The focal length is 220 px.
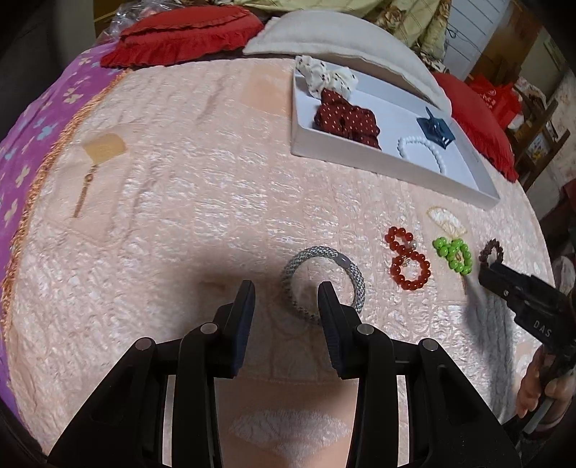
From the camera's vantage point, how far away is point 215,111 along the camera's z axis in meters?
0.206

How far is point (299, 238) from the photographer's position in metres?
0.159

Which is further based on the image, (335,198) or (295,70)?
(295,70)

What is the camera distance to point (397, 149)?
0.778 ft

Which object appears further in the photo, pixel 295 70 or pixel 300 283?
pixel 295 70

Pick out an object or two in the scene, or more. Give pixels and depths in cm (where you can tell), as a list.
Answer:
- grey braided bangle [358, 283]
- quilted pink bedspread [173, 202]: 15.2 cm

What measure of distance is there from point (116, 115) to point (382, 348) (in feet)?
1.090

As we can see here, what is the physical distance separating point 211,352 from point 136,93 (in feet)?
1.092

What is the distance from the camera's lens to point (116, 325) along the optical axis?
4.14 inches

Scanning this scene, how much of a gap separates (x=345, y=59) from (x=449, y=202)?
0.948 ft

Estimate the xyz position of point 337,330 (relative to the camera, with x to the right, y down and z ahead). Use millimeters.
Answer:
(21, 37, 81)

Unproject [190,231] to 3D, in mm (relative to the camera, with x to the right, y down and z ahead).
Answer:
(-66, -3, 145)

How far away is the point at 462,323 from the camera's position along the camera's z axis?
0.503ft

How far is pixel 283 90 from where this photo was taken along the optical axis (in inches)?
9.64

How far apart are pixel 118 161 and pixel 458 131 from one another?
53.7cm

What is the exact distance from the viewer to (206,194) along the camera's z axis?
160 mm

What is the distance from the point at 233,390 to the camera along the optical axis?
10.6 cm
